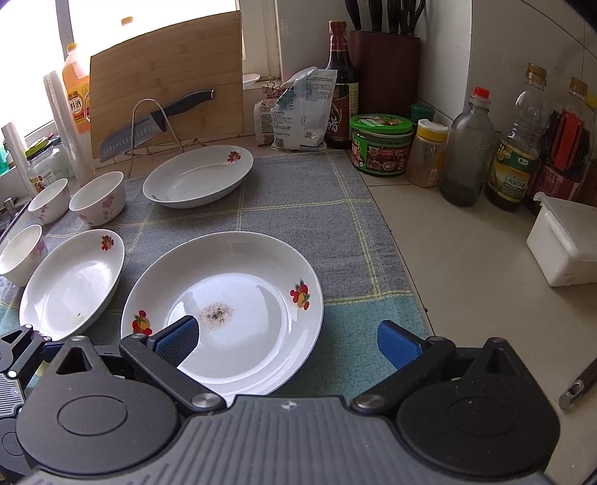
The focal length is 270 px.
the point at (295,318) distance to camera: 24cm
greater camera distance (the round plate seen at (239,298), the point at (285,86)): The point at (285,86)
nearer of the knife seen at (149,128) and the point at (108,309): The point at (108,309)
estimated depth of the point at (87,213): 34cm
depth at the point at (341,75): 39cm
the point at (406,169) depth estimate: 40cm
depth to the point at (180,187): 42cm
